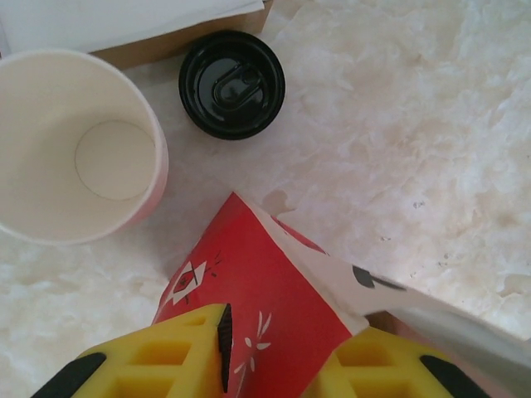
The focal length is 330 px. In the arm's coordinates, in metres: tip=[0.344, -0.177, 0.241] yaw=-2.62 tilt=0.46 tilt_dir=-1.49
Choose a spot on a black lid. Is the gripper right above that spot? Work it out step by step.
Black lid: at (231, 76)
Going straight down, the gripper lands at: (212, 228)
Gap right in the image ~ 0.015 m
Gap up in the image ~ 0.139 m
Image right, in the arm's axes = (cos(yaw), sin(yaw)) = (cos(-2.62), sin(-2.62)) = (-0.867, -0.498)
Image up, in the arm's axes = (-sin(yaw), cos(yaw)) = (0.498, -0.867)
Move = gap right * image right + gap up * image up = 0.015 * (-0.867, -0.498) + 0.139 * (0.498, -0.867) = (0.056, -0.128) m
New position = tip + move = (0.344, -0.177) + (0.056, -0.128) = (0.400, -0.305) m
Length of the move = sqrt(0.056**2 + (-0.128)**2) = 0.140 m
Lined up (within 0.02 m)? 0.140 >= 0.02, so no
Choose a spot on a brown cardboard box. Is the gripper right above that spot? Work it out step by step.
Brown cardboard box: at (155, 49)
Going straight down, the gripper lands at: (212, 228)
Gap right in the image ~ -0.048 m
Gap up in the image ~ 0.152 m
Image right, in the arm's axes = (cos(yaw), sin(yaw)) = (cos(-2.62), sin(-2.62)) = (-0.867, -0.498)
Image up, in the arm's axes = (-sin(yaw), cos(yaw)) = (0.498, -0.867)
Move = gap right * image right + gap up * image up = -0.048 * (-0.867, -0.498) + 0.152 * (0.498, -0.867) = (0.117, -0.108) m
New position = tip + move = (0.344, -0.177) + (0.117, -0.108) = (0.461, -0.285) m
Length of the move = sqrt(0.117**2 + (-0.108)**2) = 0.159 m
Lined up (within 0.02 m)? 0.159 >= 0.02, so no
